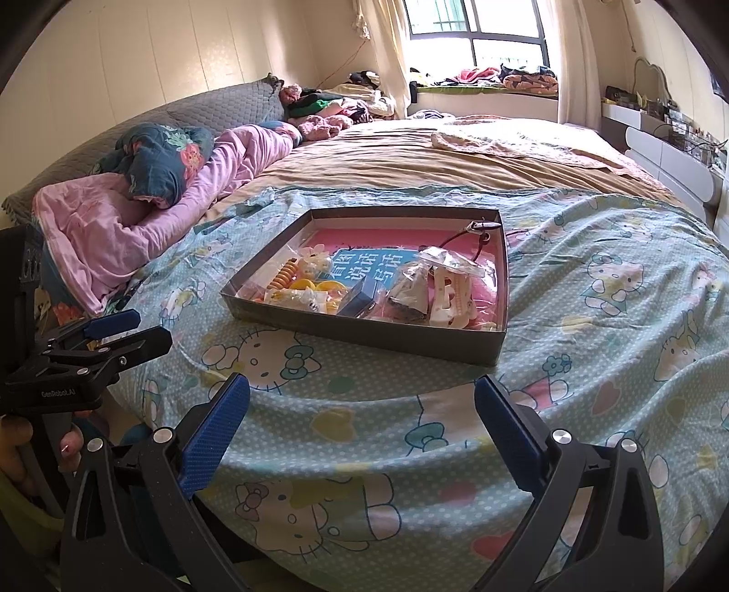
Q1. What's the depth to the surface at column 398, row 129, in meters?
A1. 1.249 m

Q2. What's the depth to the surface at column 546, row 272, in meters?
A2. 0.263 m

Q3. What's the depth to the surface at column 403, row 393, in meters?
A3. 0.211 m

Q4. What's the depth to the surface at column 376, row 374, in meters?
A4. 0.231 m

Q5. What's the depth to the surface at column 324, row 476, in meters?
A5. 0.160 m

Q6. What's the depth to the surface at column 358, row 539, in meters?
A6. 0.129 m

